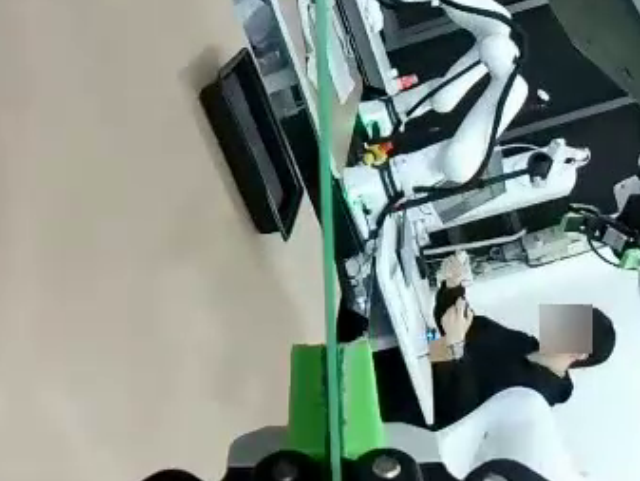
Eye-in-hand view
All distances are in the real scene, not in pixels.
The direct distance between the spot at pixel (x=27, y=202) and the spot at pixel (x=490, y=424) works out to seven hundred forty-four millimetres.
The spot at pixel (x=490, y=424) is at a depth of nine hundred twenty-one millimetres.
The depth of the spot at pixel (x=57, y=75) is four hundred fifteen millimetres.
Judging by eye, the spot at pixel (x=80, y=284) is three hundred ninety millimetres from the camera.
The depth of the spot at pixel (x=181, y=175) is five hundred sixty-seven millimetres.
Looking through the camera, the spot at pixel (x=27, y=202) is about three hundred fifty-eight millimetres away.
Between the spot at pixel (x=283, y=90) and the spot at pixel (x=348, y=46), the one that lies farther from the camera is the spot at pixel (x=348, y=46).
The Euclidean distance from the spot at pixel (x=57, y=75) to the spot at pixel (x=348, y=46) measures two thousand four hundred fifty-two millimetres.
